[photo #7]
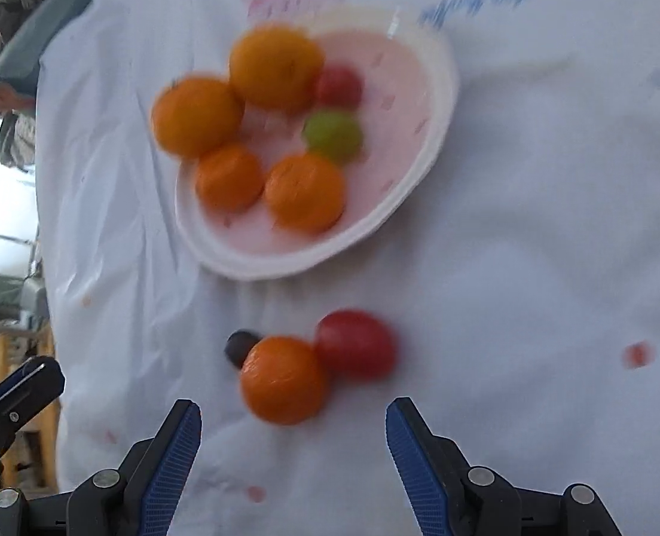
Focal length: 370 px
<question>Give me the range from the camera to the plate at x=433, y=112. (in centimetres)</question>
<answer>It's about 16.2 cm away.</answer>
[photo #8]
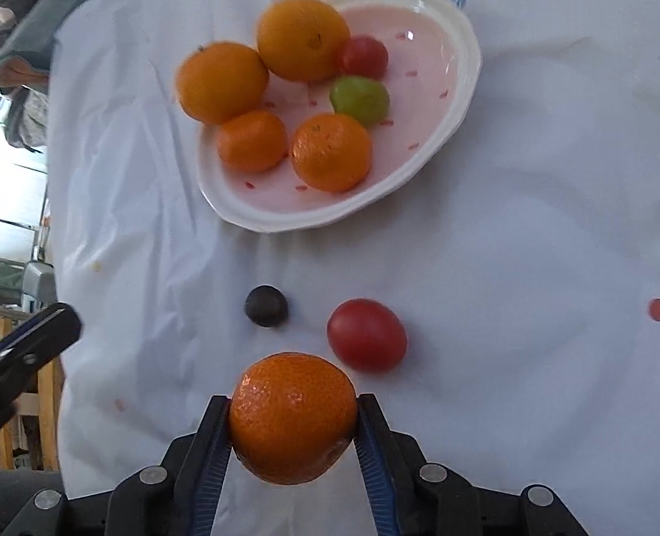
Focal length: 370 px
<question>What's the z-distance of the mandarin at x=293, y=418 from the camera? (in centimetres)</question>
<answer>Depth: 9.6 cm.</answer>
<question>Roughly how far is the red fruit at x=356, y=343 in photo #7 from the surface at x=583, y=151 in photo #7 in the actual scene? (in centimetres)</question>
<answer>Somewhere around 13.6 cm.</answer>
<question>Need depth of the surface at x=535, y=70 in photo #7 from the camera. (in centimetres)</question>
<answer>That's 14.8 cm.</answer>
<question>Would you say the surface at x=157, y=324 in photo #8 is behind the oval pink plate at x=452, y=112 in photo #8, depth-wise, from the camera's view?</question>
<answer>Yes</answer>
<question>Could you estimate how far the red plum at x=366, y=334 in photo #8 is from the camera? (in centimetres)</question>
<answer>15.1 cm or so.</answer>
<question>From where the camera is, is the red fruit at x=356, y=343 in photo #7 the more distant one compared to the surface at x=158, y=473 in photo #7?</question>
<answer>Yes</answer>
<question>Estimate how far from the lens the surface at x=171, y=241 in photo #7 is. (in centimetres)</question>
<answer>Roughly 25.2 cm.</answer>
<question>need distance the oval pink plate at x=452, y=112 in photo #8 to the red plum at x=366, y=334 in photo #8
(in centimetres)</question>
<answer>Roughly 10.9 cm in a straight line.</answer>
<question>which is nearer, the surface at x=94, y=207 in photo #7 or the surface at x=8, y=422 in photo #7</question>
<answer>That's the surface at x=8, y=422 in photo #7.</answer>
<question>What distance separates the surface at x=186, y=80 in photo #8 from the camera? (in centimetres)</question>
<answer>Roughly 20.8 cm from the viewpoint.</answer>
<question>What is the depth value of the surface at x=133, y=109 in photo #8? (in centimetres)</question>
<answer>Maybe 33.3 cm.</answer>
